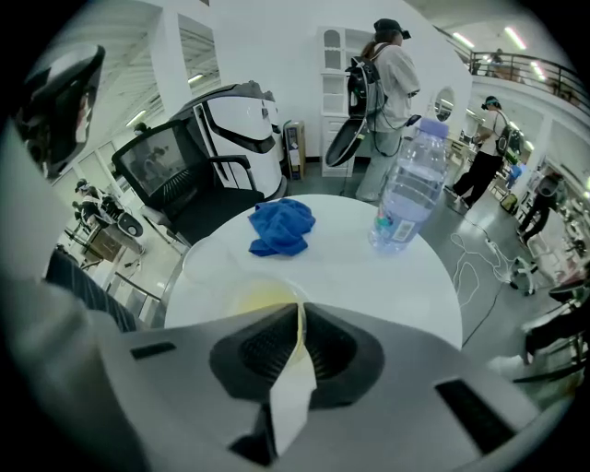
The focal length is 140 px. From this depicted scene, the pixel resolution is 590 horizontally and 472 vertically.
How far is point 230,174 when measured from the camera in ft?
2.89

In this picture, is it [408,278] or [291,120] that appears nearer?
[408,278]

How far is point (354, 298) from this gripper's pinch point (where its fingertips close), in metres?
0.11

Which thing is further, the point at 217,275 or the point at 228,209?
the point at 228,209

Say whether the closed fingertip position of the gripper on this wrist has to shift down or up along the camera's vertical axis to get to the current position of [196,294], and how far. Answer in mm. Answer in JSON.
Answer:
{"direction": "down", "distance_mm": 48}

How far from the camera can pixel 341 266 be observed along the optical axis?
20.7cm

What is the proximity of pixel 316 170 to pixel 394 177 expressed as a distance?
1.90 m

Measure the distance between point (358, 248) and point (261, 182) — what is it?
3.041 feet

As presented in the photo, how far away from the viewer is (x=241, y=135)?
72.5 centimetres

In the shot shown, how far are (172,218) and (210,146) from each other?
0.53 meters

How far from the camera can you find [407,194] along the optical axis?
0.13 meters

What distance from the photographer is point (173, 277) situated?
1215 millimetres

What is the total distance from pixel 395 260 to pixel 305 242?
154 millimetres

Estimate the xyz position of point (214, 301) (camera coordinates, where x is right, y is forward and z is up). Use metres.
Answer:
(-0.135, 0.184, -0.104)

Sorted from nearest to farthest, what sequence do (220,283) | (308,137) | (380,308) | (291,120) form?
(380,308)
(220,283)
(291,120)
(308,137)

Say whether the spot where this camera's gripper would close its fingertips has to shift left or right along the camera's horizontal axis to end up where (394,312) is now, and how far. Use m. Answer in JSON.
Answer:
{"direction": "right", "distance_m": 0.132}

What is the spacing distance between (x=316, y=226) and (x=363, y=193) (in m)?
1.27

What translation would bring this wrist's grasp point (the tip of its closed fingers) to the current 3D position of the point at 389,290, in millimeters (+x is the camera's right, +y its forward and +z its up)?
(134, 66, -27)

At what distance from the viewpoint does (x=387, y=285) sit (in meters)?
0.18

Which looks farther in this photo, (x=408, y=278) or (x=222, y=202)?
(x=222, y=202)

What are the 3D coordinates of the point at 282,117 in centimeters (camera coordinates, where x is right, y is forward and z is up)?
(-25.0, 154.6, 159.7)

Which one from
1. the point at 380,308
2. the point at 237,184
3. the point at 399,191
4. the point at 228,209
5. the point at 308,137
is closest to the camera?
the point at 399,191

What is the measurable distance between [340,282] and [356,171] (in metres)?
2.02

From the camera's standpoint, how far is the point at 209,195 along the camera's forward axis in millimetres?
811

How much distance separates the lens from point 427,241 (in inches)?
39.13

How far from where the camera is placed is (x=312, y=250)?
0.763 feet

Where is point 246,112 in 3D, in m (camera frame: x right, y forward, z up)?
(-0.331, 0.651, 0.752)
